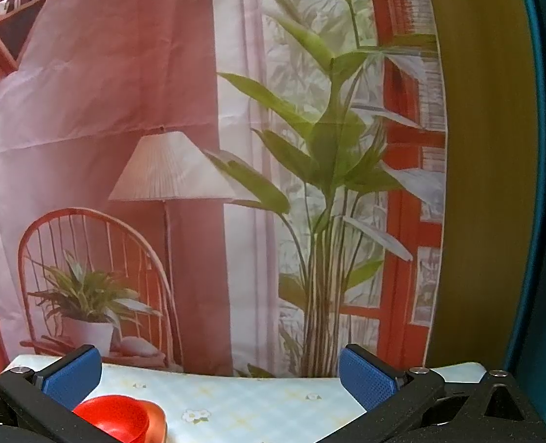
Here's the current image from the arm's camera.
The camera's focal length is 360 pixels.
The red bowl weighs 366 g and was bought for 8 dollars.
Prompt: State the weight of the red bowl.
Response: 366 g

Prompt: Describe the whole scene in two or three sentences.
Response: A gripper with blue pads on its fingers reaches over a table with a pale, patterned covering, where a red bowl sits at the lower left next to an orange-brown item. Behind the table hangs a large printed backdrop showing a tall leafy plant, a lamp, and a wooden chair with a potted plant. An olive-brown surface and a dark teal edge are visible on the right.

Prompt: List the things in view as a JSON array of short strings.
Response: ["red bowl", "orange-brown item beside the bowl", "table with a pale patterned covering", "printed backdrop", "blue and black gripper fingers", "dark teal edge at the right"]

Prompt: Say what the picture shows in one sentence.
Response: A gripper with blue finger pads is over a pale table with a red bowl on it, in front of a printed backdrop of a room with plants, a lamp and a chair.

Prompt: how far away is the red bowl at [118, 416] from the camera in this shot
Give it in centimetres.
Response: About 42.3 cm.

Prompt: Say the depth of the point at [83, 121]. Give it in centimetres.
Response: About 62.0 cm.

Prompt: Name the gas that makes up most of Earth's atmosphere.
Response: Nitrogen

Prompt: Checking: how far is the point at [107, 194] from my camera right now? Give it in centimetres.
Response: About 64.6 cm.

